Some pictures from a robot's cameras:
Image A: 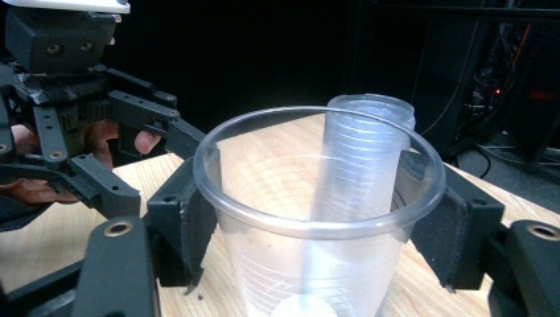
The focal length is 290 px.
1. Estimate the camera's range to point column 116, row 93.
0.203 m from the camera.
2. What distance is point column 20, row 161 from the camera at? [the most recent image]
I'd estimate 0.143 m.
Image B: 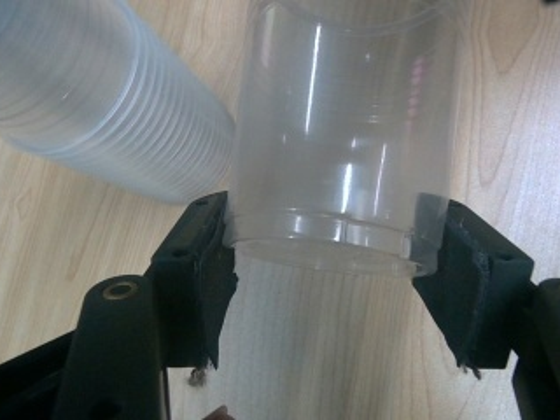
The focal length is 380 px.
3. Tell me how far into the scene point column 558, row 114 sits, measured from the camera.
That's 0.175 m.
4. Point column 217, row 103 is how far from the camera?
Approximately 0.207 m.
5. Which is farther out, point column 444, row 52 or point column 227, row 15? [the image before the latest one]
The more distant is point column 444, row 52.
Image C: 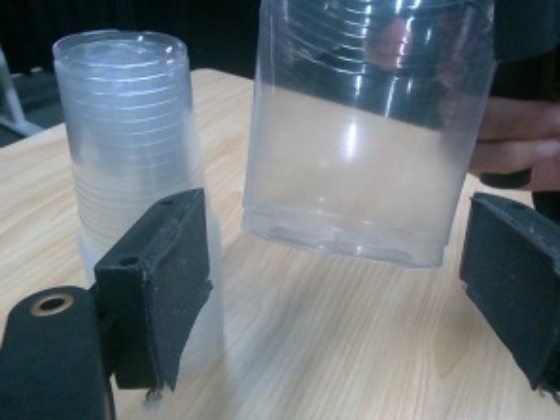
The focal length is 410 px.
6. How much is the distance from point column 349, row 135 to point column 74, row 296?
I'd say 0.064 m.
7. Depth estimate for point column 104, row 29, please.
2.351 m or so.
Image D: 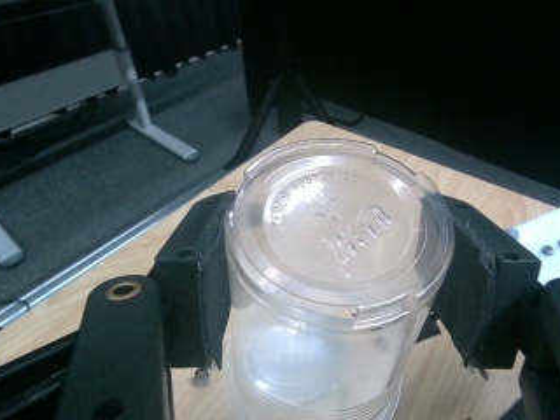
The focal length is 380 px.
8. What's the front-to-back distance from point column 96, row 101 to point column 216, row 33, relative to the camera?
Point column 216, row 33 sits 0.439 m further back.
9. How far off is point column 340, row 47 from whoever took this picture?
1.326 m.
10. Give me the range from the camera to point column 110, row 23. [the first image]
0.195 m.
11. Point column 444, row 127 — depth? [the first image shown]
Approximately 1.408 m.
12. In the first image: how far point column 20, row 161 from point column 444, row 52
That's roughly 1.538 m.
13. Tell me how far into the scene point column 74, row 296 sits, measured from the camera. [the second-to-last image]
I'd estimate 0.073 m.
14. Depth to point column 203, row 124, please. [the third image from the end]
Approximately 0.186 m.
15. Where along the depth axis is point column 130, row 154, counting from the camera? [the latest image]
About 1.657 m from the camera.
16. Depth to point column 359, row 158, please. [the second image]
Somewhere near 0.072 m.
